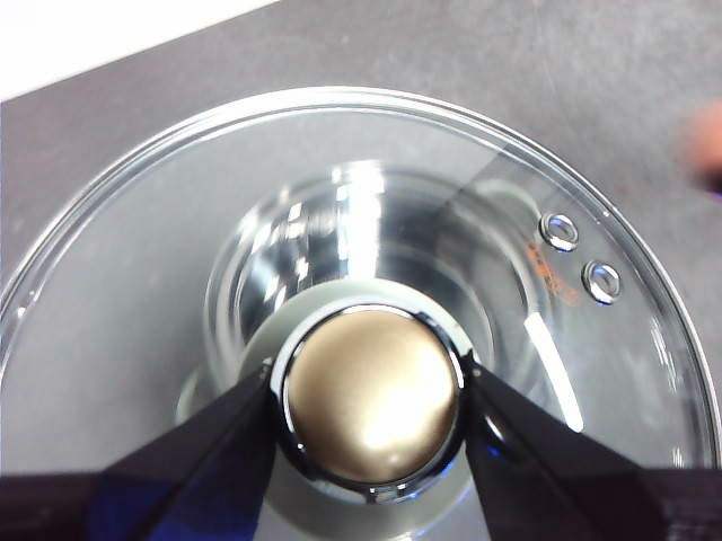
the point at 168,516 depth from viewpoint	7.1 centimetres.
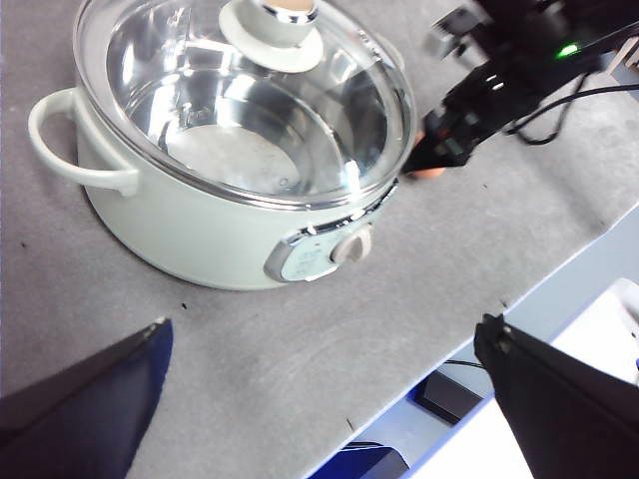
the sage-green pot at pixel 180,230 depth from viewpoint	28.8 centimetres.
